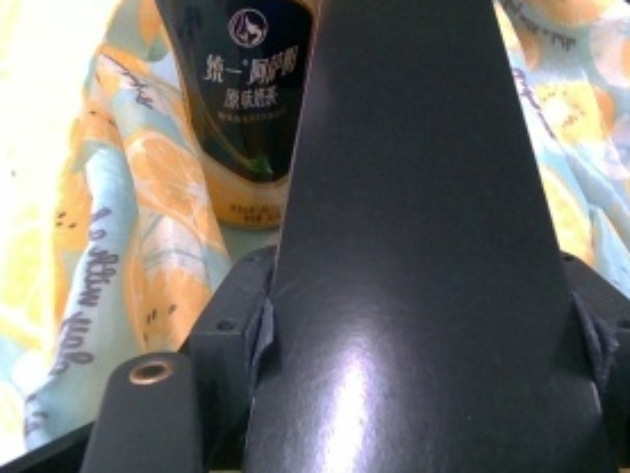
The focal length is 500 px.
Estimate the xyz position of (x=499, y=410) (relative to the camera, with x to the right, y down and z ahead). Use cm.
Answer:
(2.5, 2.4, 6.5)

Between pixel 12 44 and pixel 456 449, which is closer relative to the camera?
pixel 456 449

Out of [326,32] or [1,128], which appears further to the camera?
[1,128]

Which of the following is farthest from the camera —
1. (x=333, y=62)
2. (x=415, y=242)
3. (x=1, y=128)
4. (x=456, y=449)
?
(x=1, y=128)

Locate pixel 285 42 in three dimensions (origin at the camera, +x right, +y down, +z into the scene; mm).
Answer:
(-9, -65, 168)

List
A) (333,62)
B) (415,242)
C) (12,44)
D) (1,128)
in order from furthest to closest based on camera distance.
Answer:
(12,44)
(1,128)
(333,62)
(415,242)

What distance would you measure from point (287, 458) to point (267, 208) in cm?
16.1

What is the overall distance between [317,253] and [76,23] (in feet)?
1.066

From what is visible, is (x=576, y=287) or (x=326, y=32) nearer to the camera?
(x=576, y=287)

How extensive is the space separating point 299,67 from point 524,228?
0.122 metres

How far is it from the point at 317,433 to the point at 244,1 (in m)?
0.129

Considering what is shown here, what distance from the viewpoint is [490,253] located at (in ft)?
0.269

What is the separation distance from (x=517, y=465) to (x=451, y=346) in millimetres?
18

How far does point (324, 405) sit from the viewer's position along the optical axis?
6.8cm

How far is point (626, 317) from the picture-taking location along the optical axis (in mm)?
70

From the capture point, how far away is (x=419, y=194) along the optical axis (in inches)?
3.56

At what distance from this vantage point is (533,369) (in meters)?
0.069

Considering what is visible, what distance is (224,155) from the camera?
20.0cm

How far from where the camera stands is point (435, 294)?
78 millimetres

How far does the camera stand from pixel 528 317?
0.243 feet

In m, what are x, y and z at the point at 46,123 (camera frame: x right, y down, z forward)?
(-0.141, -0.059, 0.274)

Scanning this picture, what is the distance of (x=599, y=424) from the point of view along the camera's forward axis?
6.3 cm

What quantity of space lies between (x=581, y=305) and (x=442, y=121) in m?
0.047
